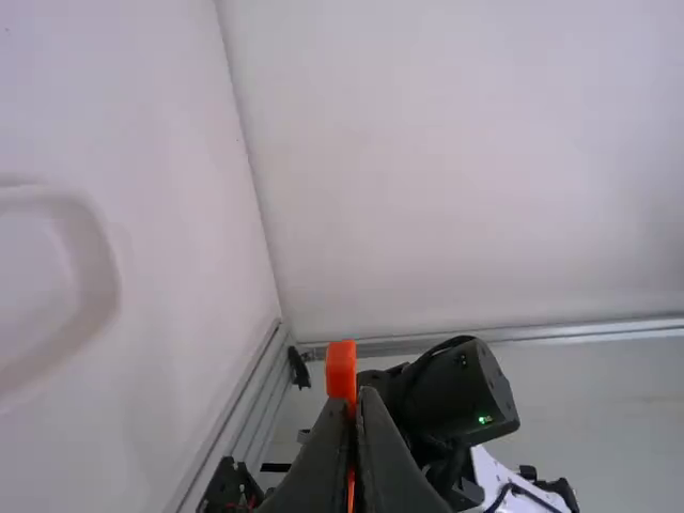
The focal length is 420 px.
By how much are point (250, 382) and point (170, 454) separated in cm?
22.4

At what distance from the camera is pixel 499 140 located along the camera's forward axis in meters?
0.847

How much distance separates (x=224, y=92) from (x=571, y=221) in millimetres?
765

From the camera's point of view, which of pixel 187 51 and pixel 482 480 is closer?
pixel 482 480

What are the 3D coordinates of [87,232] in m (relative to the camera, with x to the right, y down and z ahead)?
(-0.247, -0.026, 0.387)

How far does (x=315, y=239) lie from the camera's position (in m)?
0.952

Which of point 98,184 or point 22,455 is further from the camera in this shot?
point 98,184

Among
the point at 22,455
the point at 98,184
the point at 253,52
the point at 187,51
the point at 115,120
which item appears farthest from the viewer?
the point at 253,52

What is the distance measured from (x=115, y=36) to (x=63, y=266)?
0.297m

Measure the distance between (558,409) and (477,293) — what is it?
294 millimetres

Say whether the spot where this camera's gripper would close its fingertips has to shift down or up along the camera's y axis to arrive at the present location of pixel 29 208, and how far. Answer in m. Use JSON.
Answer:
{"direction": "up", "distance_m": 0.079}

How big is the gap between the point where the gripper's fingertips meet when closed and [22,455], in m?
0.377

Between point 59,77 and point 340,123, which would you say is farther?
point 340,123

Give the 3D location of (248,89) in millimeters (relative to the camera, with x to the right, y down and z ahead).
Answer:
(-212, -354, 858)

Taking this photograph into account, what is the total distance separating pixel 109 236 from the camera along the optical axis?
1.300ft

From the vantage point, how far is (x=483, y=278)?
3.127ft

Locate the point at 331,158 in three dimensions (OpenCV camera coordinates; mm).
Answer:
(-41, -217, 889)

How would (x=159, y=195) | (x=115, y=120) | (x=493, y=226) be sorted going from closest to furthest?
(x=115, y=120)
(x=159, y=195)
(x=493, y=226)

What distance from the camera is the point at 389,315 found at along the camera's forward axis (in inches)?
39.37

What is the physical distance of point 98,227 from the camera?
38.8cm

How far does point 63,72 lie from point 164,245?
0.223 m

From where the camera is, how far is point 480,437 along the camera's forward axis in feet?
0.882

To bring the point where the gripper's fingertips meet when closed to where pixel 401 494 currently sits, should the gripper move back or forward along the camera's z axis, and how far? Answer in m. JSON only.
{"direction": "back", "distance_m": 0.040}

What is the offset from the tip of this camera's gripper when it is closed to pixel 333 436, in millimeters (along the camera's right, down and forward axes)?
(-3, -5, -25)

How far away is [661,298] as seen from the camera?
93.6 centimetres

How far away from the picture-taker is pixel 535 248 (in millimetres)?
920

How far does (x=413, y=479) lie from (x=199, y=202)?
66.6 centimetres
